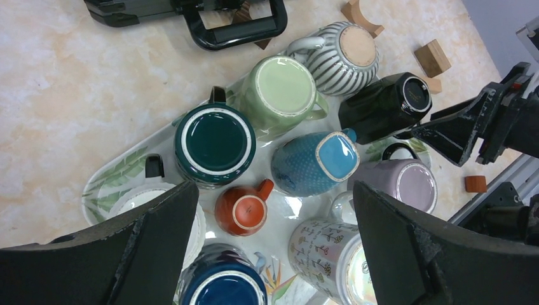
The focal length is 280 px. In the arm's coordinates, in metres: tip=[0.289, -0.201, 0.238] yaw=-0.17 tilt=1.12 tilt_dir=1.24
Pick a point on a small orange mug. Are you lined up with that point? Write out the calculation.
Small orange mug: pixel (240, 204)
Where the gripper would land, going straight down: (223, 201)
Gap right in the picture ≈ 0.015 m
Gap up in the picture ≈ -0.004 m
Picture right, in the arm's axes = (cos(yaw), sin(yaw)) = (cos(-0.17), sin(-0.17)) = (0.986, -0.169)
Picture up, in the arm's axes = (-sin(yaw), cos(yaw)) = (0.169, 0.986)
Move = gap right × picture right + gap up × picture up = 0.015 × (0.986, -0.169) + (-0.004) × (0.169, 0.986) = (0.014, -0.006) m
New position = tip + move = (0.289, -0.201) + (0.014, -0.006) = (0.303, -0.207) m
Length of the move = √(0.014² + (-0.006)²) = 0.015 m
Lined up (within 0.02 m)? 0.015 < 0.02, so yes
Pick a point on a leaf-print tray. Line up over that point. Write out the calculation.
Leaf-print tray: pixel (120, 176)
Where the gripper would land, going straight down: (223, 201)
Gap right in the picture ≈ -0.118 m
Gap up in the picture ≈ 0.029 m
Picture right, in the arm's axes = (cos(yaw), sin(yaw)) = (cos(-0.17), sin(-0.17)) = (0.986, -0.169)
Picture up, in the arm's axes = (-sin(yaw), cos(yaw)) = (0.169, 0.986)
Move = gap right × picture right + gap up × picture up = -0.118 × (0.986, -0.169) + 0.029 × (0.169, 0.986) = (-0.111, 0.049) m
New position = tip + move = (0.289, -0.201) + (-0.111, 0.049) = (0.178, -0.152) m
Length of the move = √((-0.111)² + 0.049²) = 0.121 m
Lined up before moving (within 0.02 m)? 0.121 ≥ 0.02, so no
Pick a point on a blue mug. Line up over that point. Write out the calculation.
Blue mug: pixel (315, 161)
Where the gripper would land, going straight down: (223, 201)
Gap right in the picture ≈ 0.084 m
Gap up in the picture ≈ 0.041 m
Picture right, in the arm's axes = (cos(yaw), sin(yaw)) = (cos(-0.17), sin(-0.17)) = (0.986, -0.169)
Picture up, in the arm's axes = (-sin(yaw), cos(yaw)) = (0.169, 0.986)
Move = gap right × picture right + gap up × picture up = 0.084 × (0.986, -0.169) + 0.041 × (0.169, 0.986) = (0.090, 0.026) m
New position = tip + move = (0.289, -0.201) + (0.090, 0.026) = (0.379, -0.175) m
Length of the move = √(0.090² + 0.026²) = 0.094 m
Lined up before moving (within 0.02 m)? 0.094 ≥ 0.02, so no
